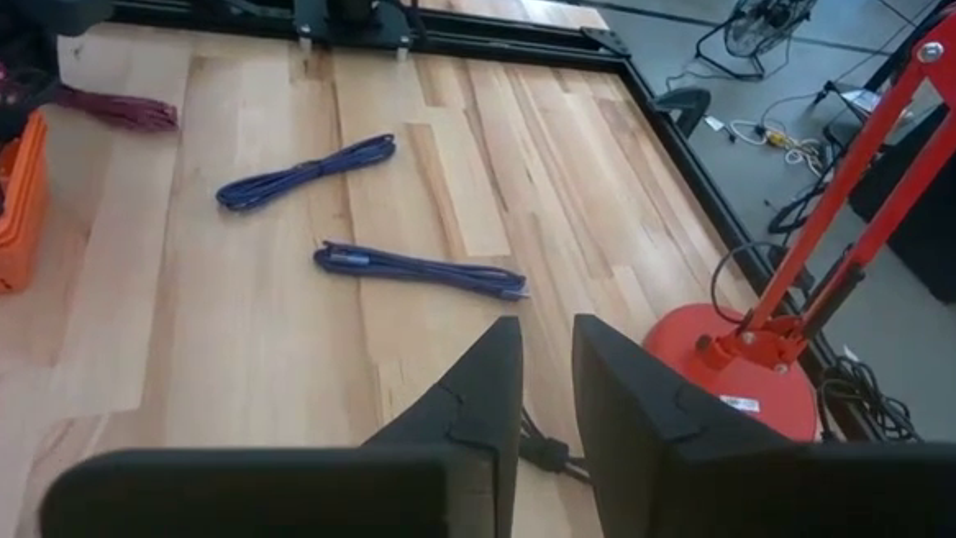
Operator: How far must the fingertips go to be at the orange bin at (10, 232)? [cm]
Robot: 34.3
